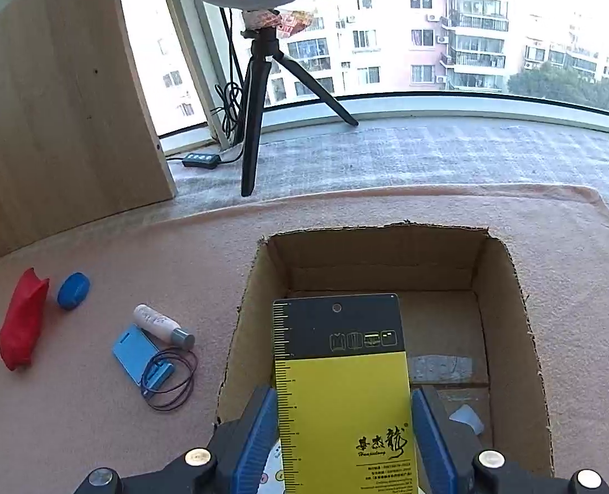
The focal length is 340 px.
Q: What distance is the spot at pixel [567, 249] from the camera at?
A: 0.249 m
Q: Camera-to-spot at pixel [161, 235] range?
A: 0.374 m
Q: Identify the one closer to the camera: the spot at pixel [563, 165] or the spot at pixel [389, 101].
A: the spot at pixel [563, 165]
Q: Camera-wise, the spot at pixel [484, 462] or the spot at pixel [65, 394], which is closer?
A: the spot at pixel [484, 462]
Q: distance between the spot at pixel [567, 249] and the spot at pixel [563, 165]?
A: 0.168 m
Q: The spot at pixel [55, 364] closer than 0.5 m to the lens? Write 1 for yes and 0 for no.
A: 1
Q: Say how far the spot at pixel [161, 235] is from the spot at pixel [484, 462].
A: 0.383 m
